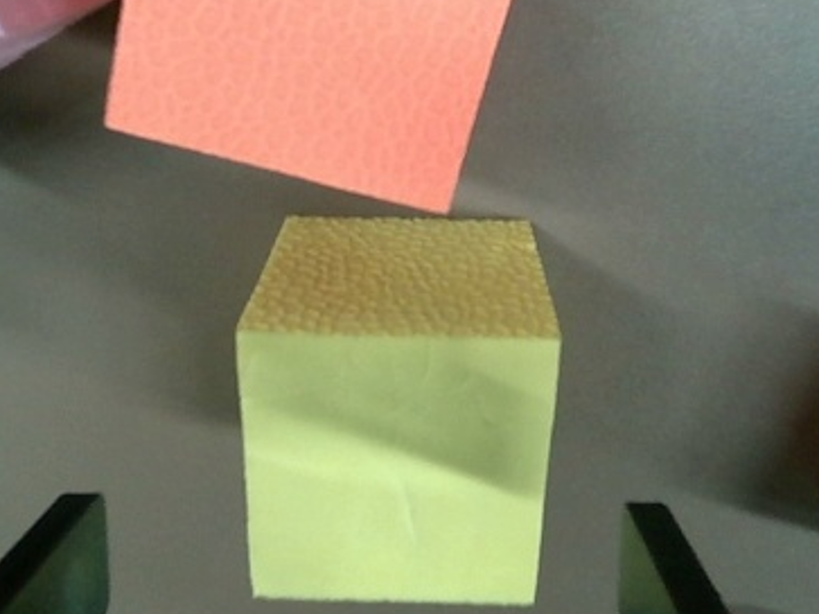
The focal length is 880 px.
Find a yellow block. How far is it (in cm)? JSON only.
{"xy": [400, 443], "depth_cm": 16.7}
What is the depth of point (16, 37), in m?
0.15
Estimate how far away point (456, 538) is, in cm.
17.4
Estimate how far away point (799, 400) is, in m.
0.23
